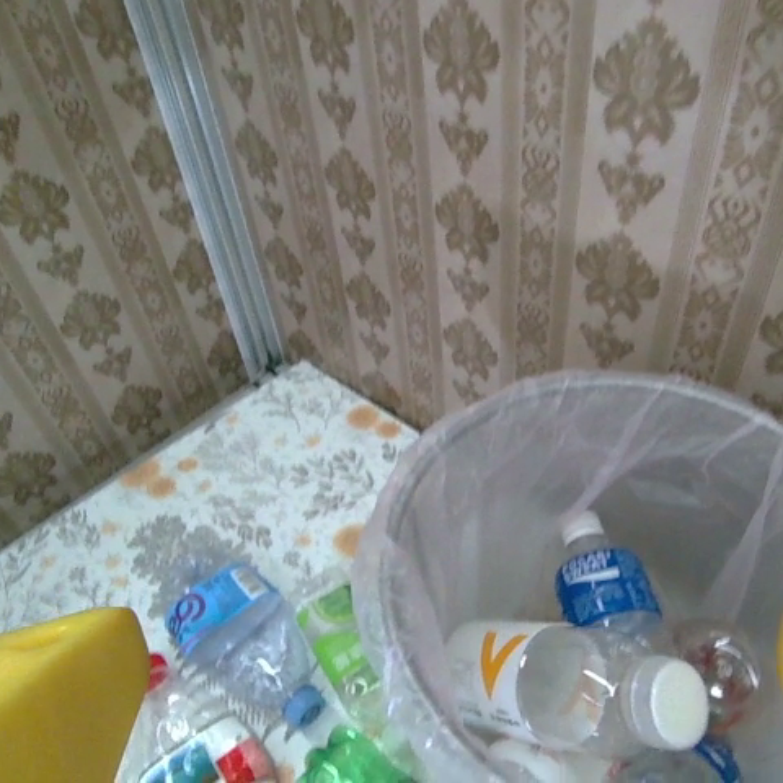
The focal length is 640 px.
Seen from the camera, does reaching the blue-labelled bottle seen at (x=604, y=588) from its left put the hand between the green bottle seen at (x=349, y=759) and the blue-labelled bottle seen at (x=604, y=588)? Yes
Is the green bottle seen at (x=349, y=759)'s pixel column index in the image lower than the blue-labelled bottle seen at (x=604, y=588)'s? Yes
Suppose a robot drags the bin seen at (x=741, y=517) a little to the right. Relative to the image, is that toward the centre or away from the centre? Away from the centre
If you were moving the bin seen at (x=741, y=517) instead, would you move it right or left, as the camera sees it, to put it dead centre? Left
